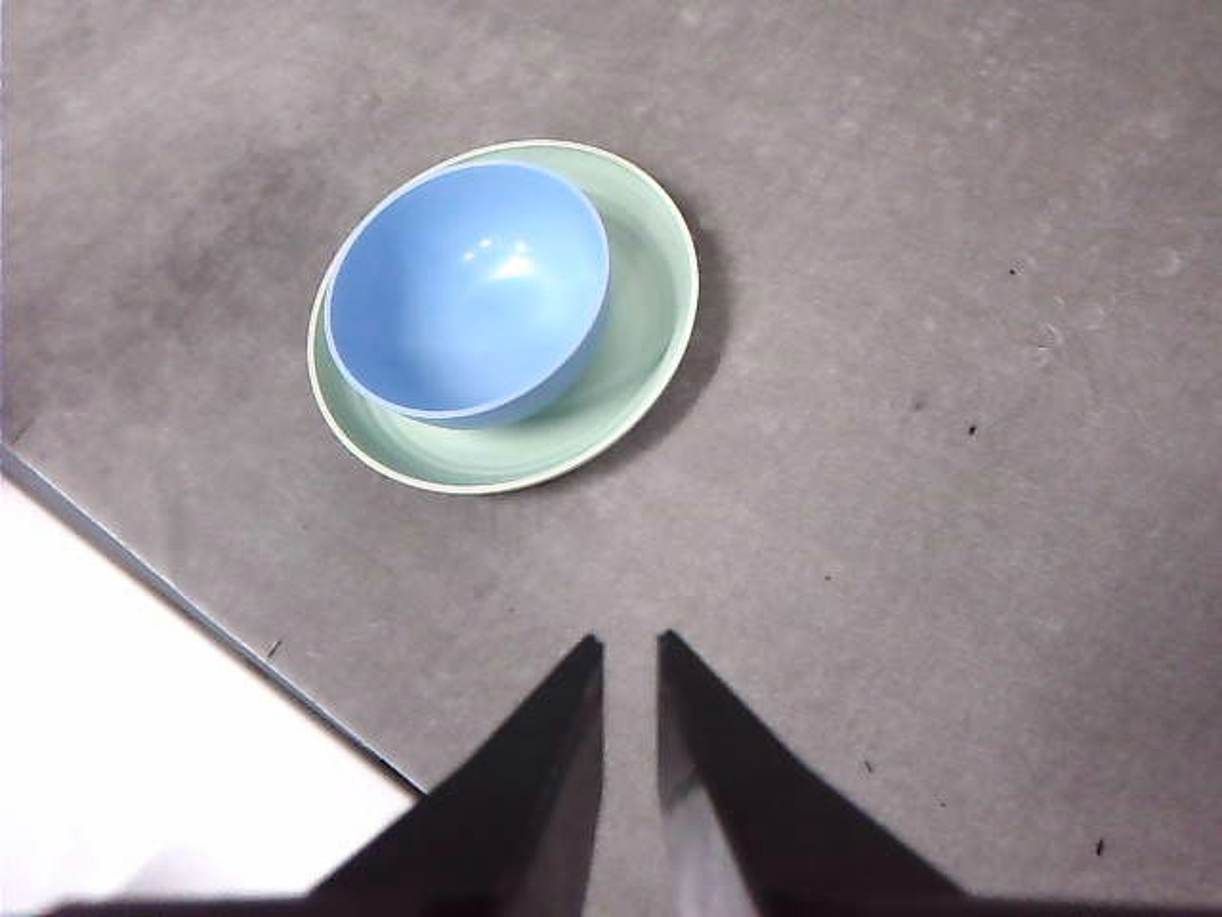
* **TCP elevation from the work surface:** 9.4 inches.
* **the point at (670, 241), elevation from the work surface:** 0.8 inches.
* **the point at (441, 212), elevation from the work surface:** 1.8 inches.
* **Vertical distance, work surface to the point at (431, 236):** 1.5 inches.
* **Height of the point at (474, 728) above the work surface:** 0.0 inches.
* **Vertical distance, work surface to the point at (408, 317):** 0.9 inches.
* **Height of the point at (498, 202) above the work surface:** 1.7 inches.
